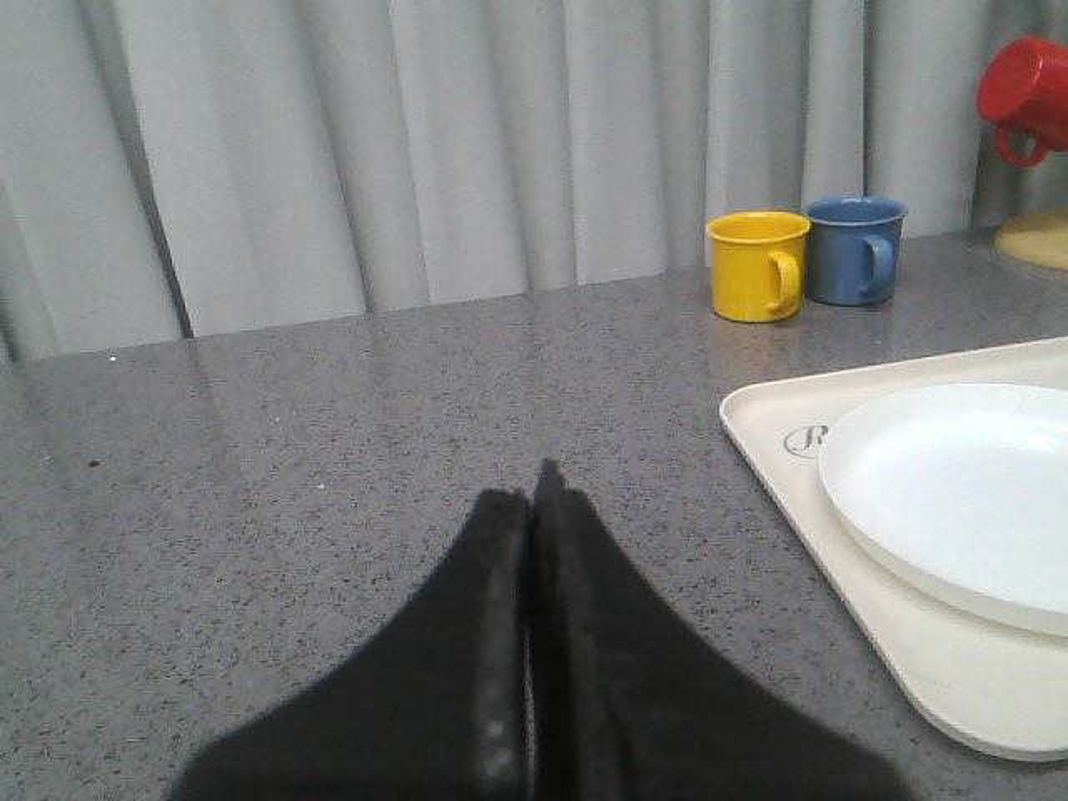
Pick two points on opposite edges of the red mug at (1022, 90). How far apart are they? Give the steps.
Physical size ~ 10.1 cm
Opposite edges: (1022, 37), (1022, 164)
Size in pixels = 164 - 37 = 127 px
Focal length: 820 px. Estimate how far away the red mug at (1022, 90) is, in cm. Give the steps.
Distance = focal length * physical size / size in pixels = 820 * 10.1 / 127 = 65.2 cm
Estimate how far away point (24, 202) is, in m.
0.65
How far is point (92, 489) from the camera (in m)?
0.50
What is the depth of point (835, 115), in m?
0.72
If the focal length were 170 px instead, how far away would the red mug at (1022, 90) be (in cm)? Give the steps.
Distance = focal length * physical size / size in pixels = 170 * 10.1 / 127 = 13.5 cm
